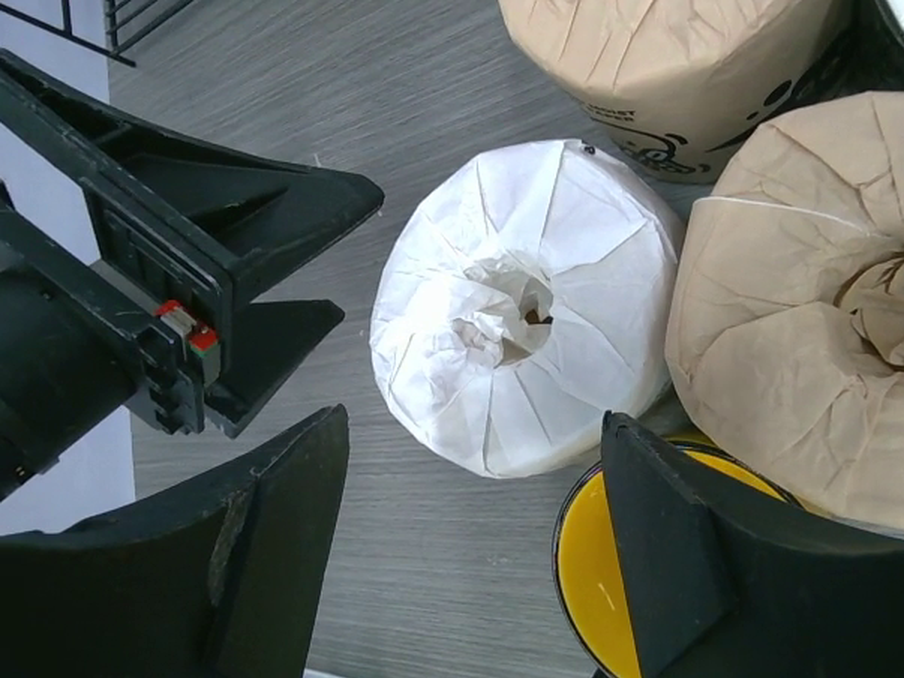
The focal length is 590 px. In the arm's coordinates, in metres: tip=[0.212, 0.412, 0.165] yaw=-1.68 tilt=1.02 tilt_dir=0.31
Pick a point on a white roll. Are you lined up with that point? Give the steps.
White roll: at (517, 308)
Where the gripper would land if lowered straight down: (538, 420)
Offset right in the image ~ -0.018 m
Offset up in the image ~ 0.037 m
Image right, in the arm's axes = (cos(yaw), sin(yaw)) = (cos(-1.68), sin(-1.68)) = (-0.109, -0.994)
Image up, in the arm's axes = (-sin(yaw), cos(yaw)) = (0.994, -0.109)
Move = offset right * image right + offset up * image up = -0.018 * (-0.109, -0.994) + 0.037 * (0.994, -0.109) = (0.039, 0.014) m
Target = tip + move = (0.212, 0.412) + (0.039, 0.014) = (0.251, 0.426) m
Distance to move = sqrt(0.039**2 + 0.014**2) = 0.041 m
Lined up (within 0.02 m)? 0.041 >= 0.02, so no
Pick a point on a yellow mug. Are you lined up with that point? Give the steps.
Yellow mug: at (595, 578)
Where the gripper would land if lowered straight down: (538, 420)
Offset right in the image ~ 0.004 m
Offset up in the image ~ -0.057 m
Image right, in the arm's axes = (cos(yaw), sin(yaw)) = (cos(-1.68), sin(-1.68)) = (-0.109, -0.994)
Image up, in the arm's axes = (-sin(yaw), cos(yaw)) = (0.994, -0.109)
Move = offset right * image right + offset up * image up = 0.004 * (-0.109, -0.994) + (-0.057) * (0.994, -0.109) = (-0.057, 0.002) m
Target = tip + move = (0.212, 0.412) + (-0.057, 0.002) = (0.155, 0.414) m
Distance to move = sqrt((-0.057)**2 + 0.002**2) = 0.057 m
Lined up (within 0.02 m)? 0.057 >= 0.02, so no
